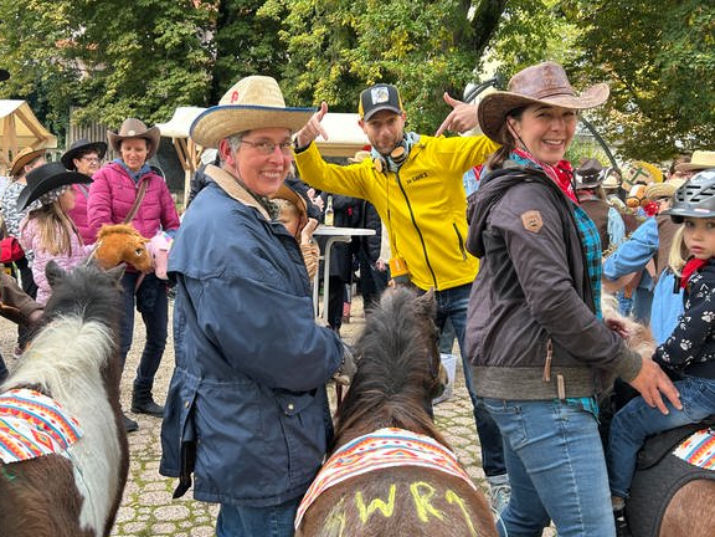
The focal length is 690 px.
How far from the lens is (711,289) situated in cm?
249

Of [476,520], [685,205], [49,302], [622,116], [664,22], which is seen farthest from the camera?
[622,116]

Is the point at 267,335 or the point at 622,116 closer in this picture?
the point at 267,335

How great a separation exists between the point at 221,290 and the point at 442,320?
8.69 feet

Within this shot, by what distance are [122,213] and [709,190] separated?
434 centimetres

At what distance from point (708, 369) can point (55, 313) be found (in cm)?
275

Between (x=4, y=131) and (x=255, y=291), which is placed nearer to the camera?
(x=255, y=291)

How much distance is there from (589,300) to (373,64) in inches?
494

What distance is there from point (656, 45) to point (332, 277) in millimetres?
11189

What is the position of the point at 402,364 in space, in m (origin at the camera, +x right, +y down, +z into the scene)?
(0.17, 0.36, 2.63)

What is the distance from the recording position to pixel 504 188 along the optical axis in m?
2.39

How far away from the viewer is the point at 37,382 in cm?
274

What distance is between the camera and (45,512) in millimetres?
2242

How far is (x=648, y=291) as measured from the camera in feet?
22.0

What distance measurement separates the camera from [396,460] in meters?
2.11

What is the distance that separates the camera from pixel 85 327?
10.2ft

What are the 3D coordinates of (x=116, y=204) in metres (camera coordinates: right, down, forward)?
(-1.93, -0.51, 5.51)

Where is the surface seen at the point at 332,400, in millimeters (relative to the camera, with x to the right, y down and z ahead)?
(-217, 1124, 5903)

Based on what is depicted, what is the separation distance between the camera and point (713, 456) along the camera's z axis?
238cm

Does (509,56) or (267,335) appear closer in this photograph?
(267,335)

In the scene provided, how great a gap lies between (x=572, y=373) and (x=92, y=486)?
1.81 meters

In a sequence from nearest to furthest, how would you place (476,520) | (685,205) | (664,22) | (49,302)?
(476,520)
(685,205)
(49,302)
(664,22)

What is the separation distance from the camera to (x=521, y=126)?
2.55 meters
